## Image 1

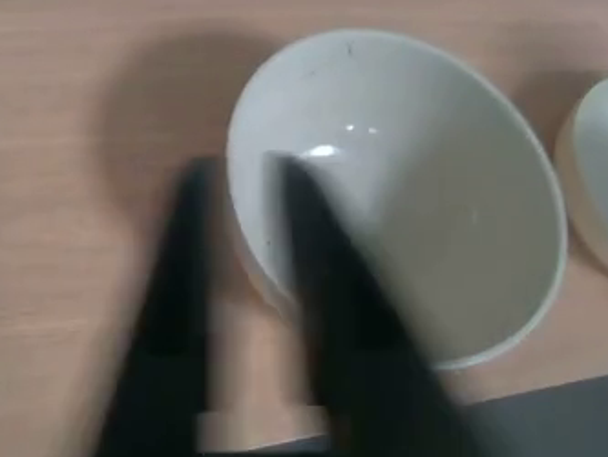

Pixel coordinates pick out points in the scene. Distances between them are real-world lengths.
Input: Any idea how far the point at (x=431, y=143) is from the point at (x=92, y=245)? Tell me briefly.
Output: 0.165 metres or so.
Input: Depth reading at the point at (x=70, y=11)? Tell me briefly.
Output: Maybe 0.293 metres.
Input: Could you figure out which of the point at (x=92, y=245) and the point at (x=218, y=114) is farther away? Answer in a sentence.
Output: I'd go with the point at (x=218, y=114).
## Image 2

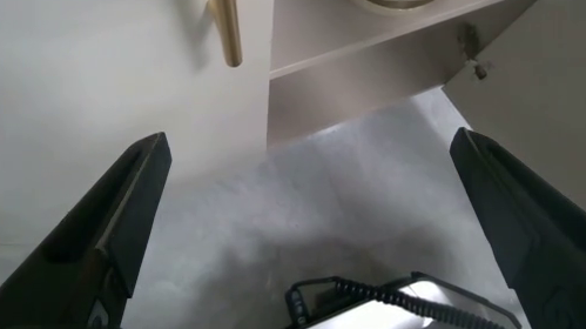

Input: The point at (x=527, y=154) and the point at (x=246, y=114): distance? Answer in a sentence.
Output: The distance is about 0.488 metres.
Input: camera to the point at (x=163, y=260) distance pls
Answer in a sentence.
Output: I'd estimate 0.726 metres.
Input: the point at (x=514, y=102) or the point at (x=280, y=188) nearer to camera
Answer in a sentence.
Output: That would be the point at (x=514, y=102).
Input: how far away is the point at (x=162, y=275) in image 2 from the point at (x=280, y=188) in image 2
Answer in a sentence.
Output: They're about 0.281 metres apart.
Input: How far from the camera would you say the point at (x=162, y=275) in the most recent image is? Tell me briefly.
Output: 0.721 metres or so.
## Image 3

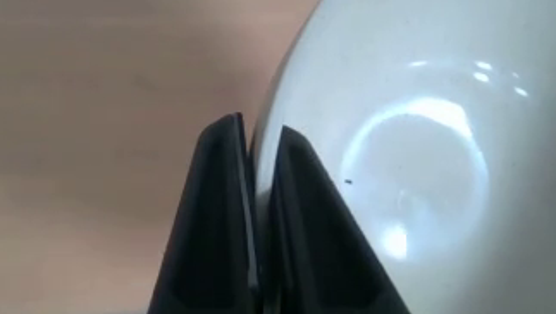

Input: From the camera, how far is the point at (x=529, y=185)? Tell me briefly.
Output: Around 0.185 metres.
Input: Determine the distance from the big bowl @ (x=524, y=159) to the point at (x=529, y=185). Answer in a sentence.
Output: That's roughly 0.008 metres.
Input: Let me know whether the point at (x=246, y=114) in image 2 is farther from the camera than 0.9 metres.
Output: no
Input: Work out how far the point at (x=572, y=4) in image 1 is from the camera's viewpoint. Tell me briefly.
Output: 0.453 metres from the camera.
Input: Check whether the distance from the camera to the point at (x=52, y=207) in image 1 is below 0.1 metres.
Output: no
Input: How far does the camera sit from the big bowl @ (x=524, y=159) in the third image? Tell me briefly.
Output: About 0.184 metres.
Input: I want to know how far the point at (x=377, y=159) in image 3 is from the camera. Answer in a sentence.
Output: It's 0.174 metres away.
